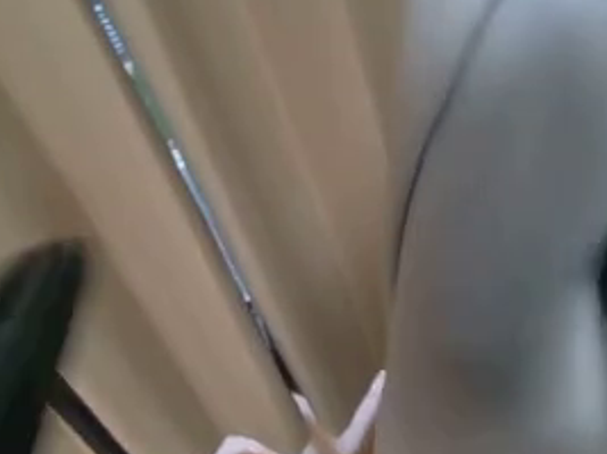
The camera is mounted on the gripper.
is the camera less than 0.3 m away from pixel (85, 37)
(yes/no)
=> no
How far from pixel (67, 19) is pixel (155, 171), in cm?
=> approx. 16.2 cm
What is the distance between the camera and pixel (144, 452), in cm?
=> approx. 98.0 cm
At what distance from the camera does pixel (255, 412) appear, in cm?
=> approx. 97.1 cm
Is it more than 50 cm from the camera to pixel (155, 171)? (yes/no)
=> yes
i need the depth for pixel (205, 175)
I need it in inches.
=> approx. 29.0 in
